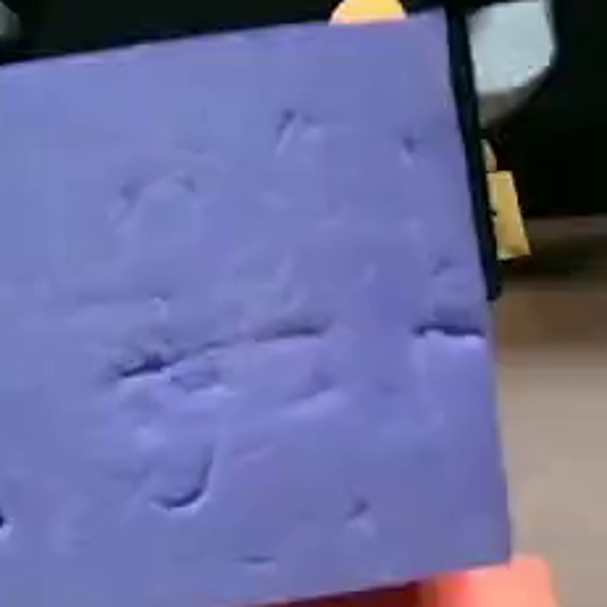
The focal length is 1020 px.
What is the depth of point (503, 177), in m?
0.817
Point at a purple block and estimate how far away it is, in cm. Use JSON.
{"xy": [201, 282], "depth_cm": 8.7}
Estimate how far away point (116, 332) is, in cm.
8.7
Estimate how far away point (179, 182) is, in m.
0.085
